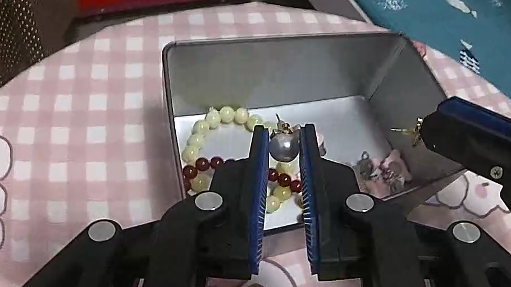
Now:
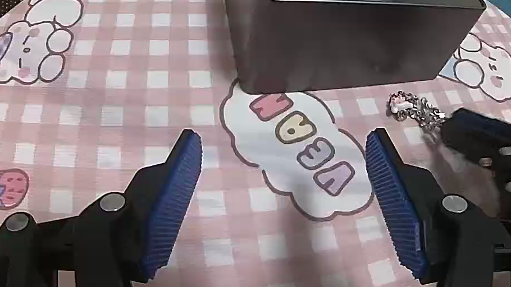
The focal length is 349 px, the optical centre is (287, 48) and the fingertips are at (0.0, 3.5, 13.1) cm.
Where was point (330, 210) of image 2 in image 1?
out of view
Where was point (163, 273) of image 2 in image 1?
out of view
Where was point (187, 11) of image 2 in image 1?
[125, 157]
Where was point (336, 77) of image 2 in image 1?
[298, 236]
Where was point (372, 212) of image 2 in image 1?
out of view
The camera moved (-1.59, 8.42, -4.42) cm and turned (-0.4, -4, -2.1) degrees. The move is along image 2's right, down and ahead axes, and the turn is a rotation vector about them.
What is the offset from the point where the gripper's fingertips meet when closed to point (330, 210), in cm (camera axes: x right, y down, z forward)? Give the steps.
Same point in image 1: out of view, so can't triangulate
Depth ≈ 15.8 cm
Right of the camera ≈ 2.1 cm
Down from the camera ≈ 8.0 cm
From the fingertips = (right, down, depth) − fingertips = (2.1, 8.0, 15.8) − (0.0, 3.5, 13.1) = (2.1, 4.5, 2.7) cm
Would closing now pinch that exact spot? no
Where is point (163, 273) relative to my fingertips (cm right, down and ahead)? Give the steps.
Same point in image 1: out of view, so can't triangulate
Depth ≈ 11.9 cm
Right of the camera ≈ -5.3 cm
Down from the camera ≈ 9.6 cm
From the fingertips = (right, down, depth) − fingertips = (-5.3, 9.6, 11.9) − (0.0, 3.5, 13.1) = (-5.3, 6.1, -1.2) cm
Would closing now pinch that exact spot? no
